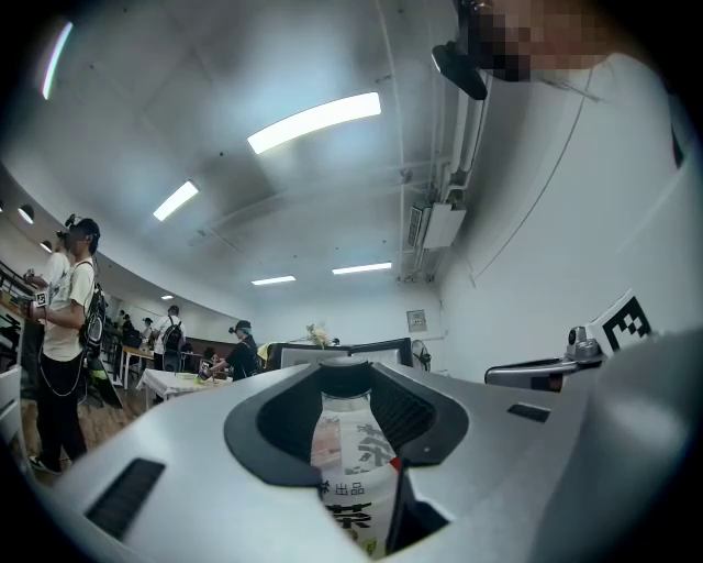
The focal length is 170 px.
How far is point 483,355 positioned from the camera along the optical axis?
7.080 feet

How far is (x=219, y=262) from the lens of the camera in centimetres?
385.0

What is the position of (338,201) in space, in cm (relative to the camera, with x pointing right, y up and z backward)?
(-20.0, 135.0, -264.5)

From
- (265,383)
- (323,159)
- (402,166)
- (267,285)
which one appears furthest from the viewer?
(267,285)

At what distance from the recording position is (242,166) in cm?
194.2

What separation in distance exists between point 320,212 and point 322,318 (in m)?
2.967

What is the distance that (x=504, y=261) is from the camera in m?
1.662

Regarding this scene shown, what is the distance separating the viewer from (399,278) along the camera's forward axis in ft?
15.065

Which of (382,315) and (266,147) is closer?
(266,147)

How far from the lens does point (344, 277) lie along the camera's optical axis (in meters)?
4.880

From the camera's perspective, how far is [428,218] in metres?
2.263

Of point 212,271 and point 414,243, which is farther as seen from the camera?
point 212,271

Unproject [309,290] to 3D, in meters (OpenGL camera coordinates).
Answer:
(-1.292, -0.297, -5.063)

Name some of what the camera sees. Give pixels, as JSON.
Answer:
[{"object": "bottle", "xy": [348, 462]}]

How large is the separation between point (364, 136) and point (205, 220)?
329.4cm

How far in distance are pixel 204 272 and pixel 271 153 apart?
140.56 inches

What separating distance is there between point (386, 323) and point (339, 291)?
162.2cm

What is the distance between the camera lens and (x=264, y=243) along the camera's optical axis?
3451mm
